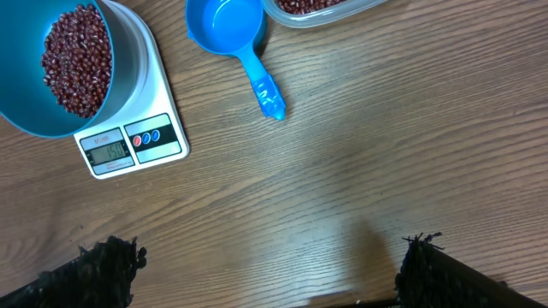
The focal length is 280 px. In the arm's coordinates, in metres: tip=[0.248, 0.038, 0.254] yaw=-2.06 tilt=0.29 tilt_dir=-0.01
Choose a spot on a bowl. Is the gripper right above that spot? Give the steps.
Bowl: at (20, 85)
Spot straight below the gripper: (301, 146)
Gap right in the image ~ -0.324 m
Gap up in the image ~ 0.074 m
Image right, in the arm's axes = (cos(yaw), sin(yaw)) = (cos(-2.06), sin(-2.06)) = (-0.470, -0.883)
Image up, in the arm's axes = (-sin(yaw), cos(yaw)) = (0.883, -0.470)
Move = gap right * image right + gap up * image up = -0.324 * (-0.470, -0.883) + 0.074 * (0.883, -0.470) = (0.218, 0.251) m
New position = tip + move = (0.248, 0.038) + (0.218, 0.251) = (0.466, 0.289) m
Length of the move = sqrt(0.218**2 + 0.251**2) = 0.332 m
Lined up (within 0.02 m)? 0.332 >= 0.02, so no
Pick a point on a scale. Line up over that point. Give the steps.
Scale: at (151, 85)
Spot straight below the gripper: (301, 146)
Gap right in the image ~ -0.188 m
Gap up in the image ~ 0.075 m
Image right, in the arm's axes = (cos(yaw), sin(yaw)) = (cos(-2.06), sin(-2.06)) = (-0.470, -0.883)
Image up, in the arm's axes = (-sin(yaw), cos(yaw)) = (0.883, -0.470)
Move = gap right * image right + gap up * image up = -0.188 * (-0.470, -0.883) + 0.075 * (0.883, -0.470) = (0.155, 0.131) m
New position = tip + move = (0.248, 0.038) + (0.155, 0.131) = (0.403, 0.169) m
Length of the move = sqrt(0.155**2 + 0.131**2) = 0.203 m
Lined up before the move (within 0.02 m)? 0.203 >= 0.02, so no
